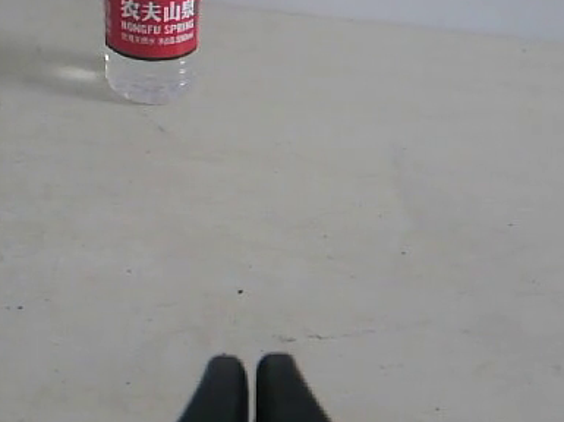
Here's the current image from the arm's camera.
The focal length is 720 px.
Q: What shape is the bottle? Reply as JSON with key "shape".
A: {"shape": "cylindrical"}
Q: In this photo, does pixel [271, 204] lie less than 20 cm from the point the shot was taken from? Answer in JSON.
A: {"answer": false}
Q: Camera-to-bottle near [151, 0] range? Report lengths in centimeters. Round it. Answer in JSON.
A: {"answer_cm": 45}
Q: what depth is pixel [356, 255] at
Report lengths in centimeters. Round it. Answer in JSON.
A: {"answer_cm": 40}
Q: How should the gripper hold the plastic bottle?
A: Gently by its sides, without crushing it.
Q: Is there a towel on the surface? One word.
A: No
